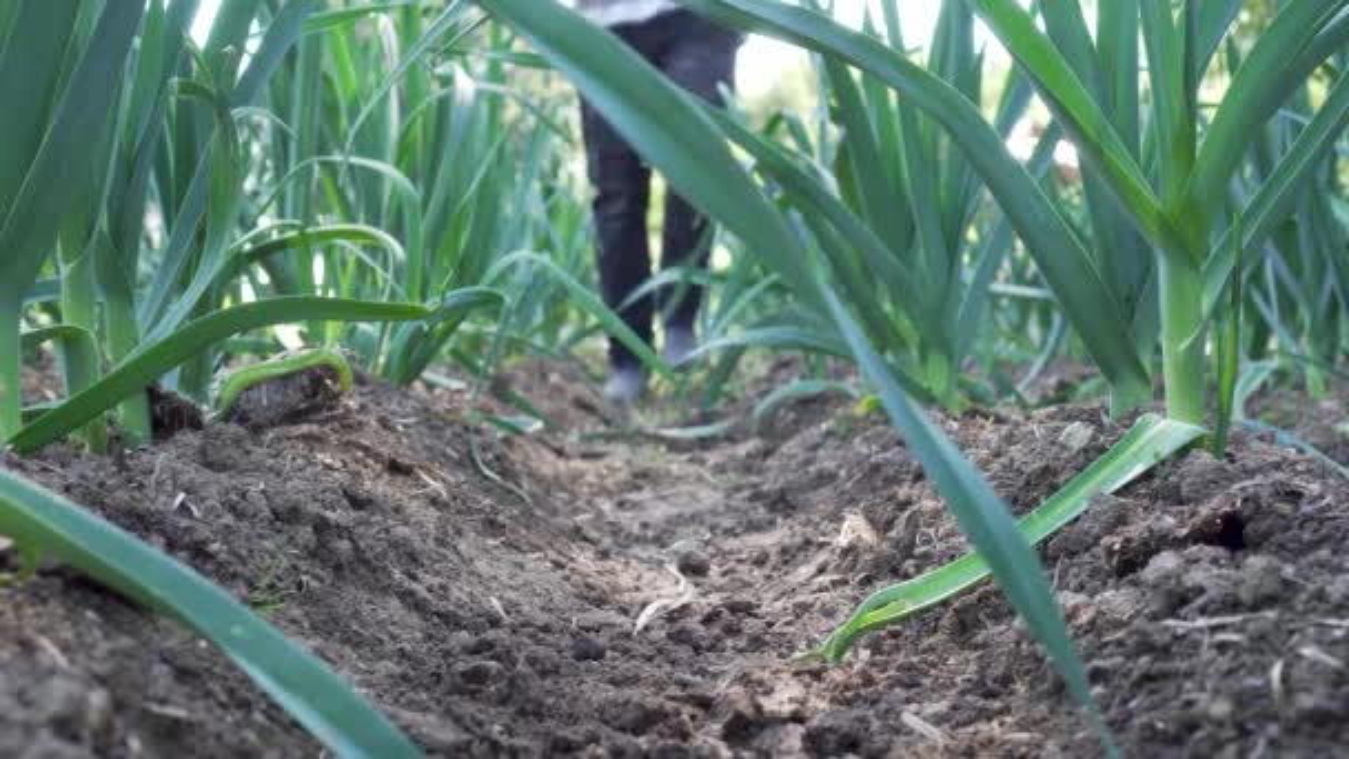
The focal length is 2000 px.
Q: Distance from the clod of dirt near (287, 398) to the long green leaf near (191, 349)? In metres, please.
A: About 0.36 metres
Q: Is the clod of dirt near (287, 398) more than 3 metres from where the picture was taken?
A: No
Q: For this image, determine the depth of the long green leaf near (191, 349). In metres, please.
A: About 1.12 metres
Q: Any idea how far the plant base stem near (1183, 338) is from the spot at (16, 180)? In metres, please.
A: About 0.69 metres
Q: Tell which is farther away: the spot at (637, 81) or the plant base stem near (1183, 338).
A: The plant base stem near (1183, 338)
